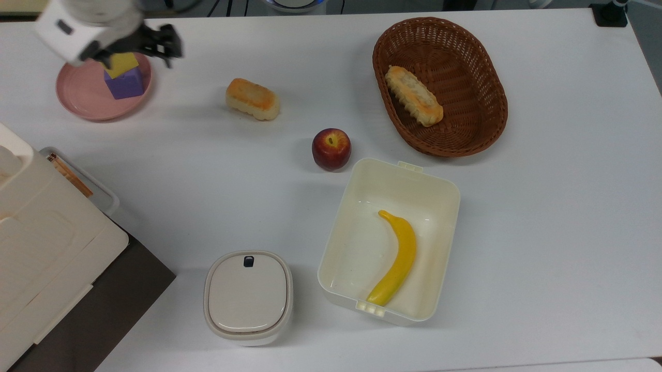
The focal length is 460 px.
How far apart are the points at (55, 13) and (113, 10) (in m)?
0.08
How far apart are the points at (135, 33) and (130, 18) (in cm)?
4.8
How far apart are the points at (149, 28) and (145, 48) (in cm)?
3.3
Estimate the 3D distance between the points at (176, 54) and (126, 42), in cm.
10.4
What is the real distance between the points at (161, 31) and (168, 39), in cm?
1.5
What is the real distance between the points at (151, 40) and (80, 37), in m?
0.13
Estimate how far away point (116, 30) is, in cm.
56.3
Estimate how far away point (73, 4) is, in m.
0.50
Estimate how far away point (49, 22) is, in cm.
54.3
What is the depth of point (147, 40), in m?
0.66
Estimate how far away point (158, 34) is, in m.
0.66
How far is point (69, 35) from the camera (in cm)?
54.4
